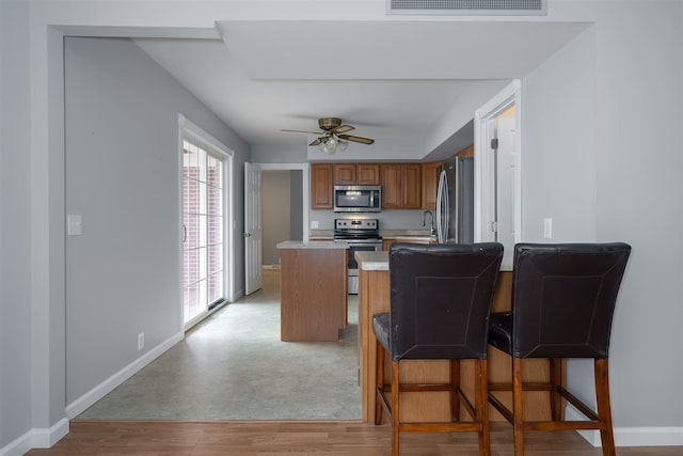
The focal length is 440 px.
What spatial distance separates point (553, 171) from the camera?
2.42m

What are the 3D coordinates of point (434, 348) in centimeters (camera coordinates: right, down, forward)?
(39, 50, 183)

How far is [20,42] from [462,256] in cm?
220

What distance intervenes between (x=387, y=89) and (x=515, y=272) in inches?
111

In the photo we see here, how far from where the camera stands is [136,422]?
237 centimetres

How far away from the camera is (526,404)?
234 cm

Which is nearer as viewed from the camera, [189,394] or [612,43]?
[612,43]

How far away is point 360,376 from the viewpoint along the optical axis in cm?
271

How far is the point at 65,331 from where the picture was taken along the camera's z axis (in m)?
2.35

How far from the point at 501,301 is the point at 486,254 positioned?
0.72 m

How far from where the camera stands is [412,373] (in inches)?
91.4

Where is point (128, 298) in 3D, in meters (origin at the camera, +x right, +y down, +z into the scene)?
(-1.48, 0.49, 3.07)

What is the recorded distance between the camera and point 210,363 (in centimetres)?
338

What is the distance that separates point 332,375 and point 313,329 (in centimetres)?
97

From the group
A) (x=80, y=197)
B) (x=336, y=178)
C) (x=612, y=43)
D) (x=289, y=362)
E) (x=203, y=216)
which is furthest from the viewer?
(x=336, y=178)

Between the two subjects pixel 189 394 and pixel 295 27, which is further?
pixel 189 394

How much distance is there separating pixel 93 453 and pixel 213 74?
2.89 meters

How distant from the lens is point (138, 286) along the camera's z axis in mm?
3221

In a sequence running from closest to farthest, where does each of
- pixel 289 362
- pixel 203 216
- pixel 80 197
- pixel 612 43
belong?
pixel 612 43 → pixel 80 197 → pixel 289 362 → pixel 203 216

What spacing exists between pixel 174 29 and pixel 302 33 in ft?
2.02

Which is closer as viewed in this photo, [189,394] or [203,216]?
[189,394]

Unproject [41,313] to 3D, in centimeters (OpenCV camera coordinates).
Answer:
(-144, 41, 212)

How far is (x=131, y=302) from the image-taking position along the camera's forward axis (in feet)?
10.2
